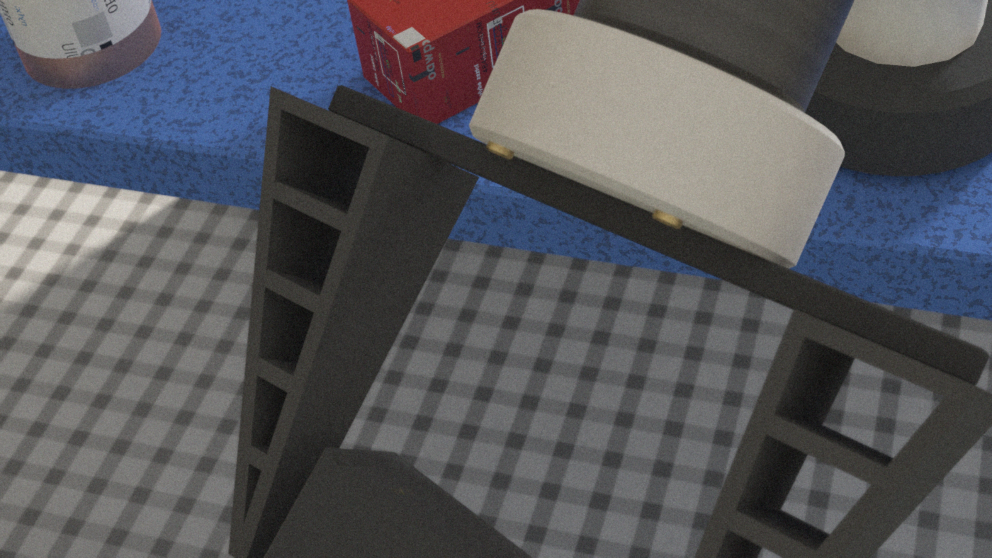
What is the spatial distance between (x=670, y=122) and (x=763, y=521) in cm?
6.5

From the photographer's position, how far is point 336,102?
0.275 m

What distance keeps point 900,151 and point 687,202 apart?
251 millimetres

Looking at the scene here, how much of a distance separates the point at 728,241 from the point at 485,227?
0.869ft

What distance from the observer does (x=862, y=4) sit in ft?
1.420

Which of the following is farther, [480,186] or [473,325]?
[473,325]

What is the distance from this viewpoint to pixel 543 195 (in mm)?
251

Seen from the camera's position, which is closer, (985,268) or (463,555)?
(463,555)

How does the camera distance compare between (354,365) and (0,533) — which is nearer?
(354,365)

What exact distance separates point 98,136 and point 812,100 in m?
0.264

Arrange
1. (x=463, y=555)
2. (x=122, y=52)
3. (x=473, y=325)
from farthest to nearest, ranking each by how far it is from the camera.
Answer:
(x=473, y=325) > (x=122, y=52) > (x=463, y=555)

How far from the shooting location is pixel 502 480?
4.500ft

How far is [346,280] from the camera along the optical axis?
258 millimetres

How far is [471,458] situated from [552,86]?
1.192 m

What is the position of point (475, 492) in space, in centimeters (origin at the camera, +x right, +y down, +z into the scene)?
(-2.1, 21.4, 136.5)

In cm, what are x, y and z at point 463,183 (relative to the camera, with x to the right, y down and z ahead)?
(-0.7, -2.0, 27.9)

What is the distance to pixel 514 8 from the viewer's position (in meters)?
0.488

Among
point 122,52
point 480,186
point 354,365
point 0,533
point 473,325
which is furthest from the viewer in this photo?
point 473,325

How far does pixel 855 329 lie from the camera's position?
0.726 ft

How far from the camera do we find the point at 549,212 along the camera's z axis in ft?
1.549

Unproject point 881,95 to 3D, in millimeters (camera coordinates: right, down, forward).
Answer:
(122, -58, 434)

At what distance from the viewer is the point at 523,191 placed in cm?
25.3

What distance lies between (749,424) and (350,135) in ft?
0.305
